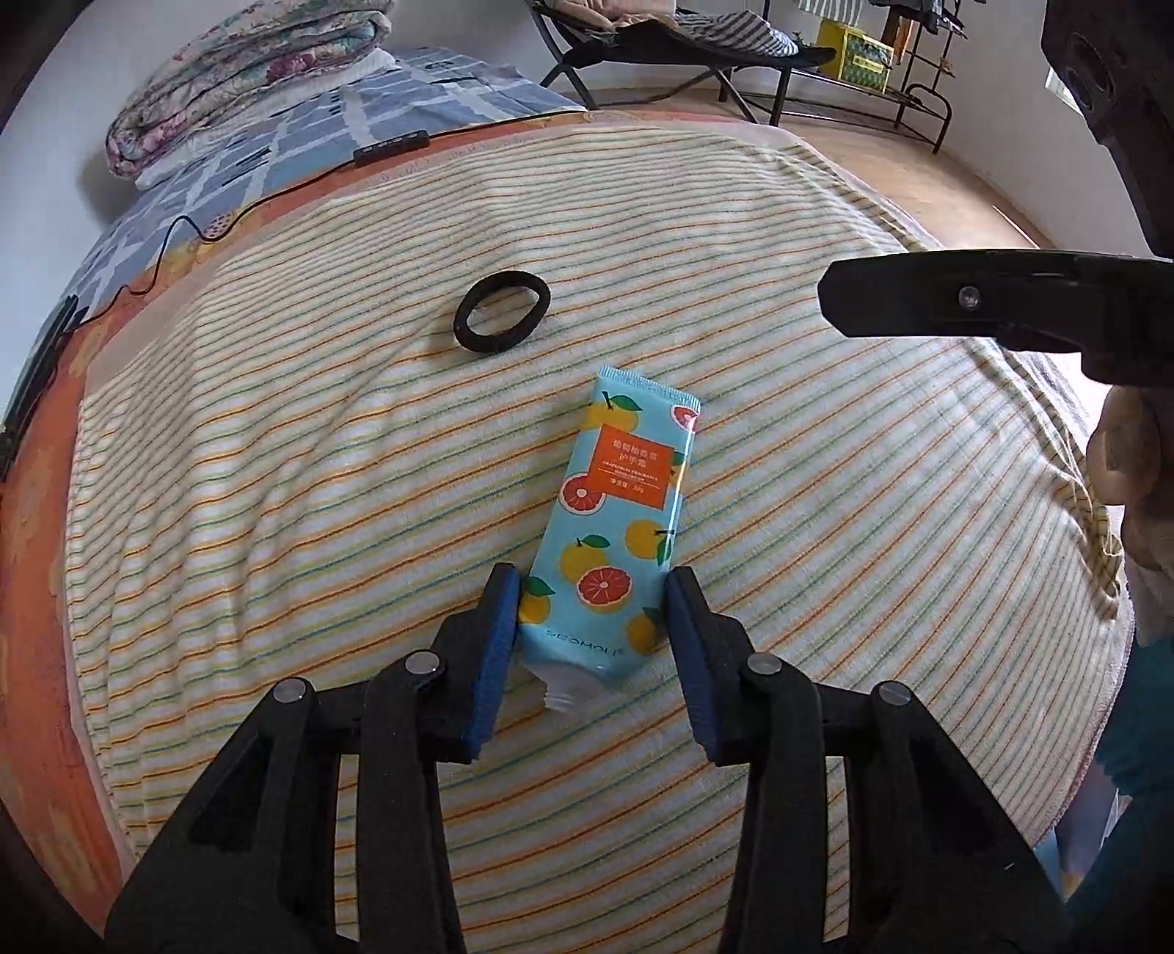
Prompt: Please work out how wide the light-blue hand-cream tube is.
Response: about 3.6 centimeters

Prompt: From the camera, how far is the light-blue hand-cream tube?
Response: about 12.6 centimeters

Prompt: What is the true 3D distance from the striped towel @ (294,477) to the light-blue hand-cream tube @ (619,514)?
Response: about 11.0 centimeters

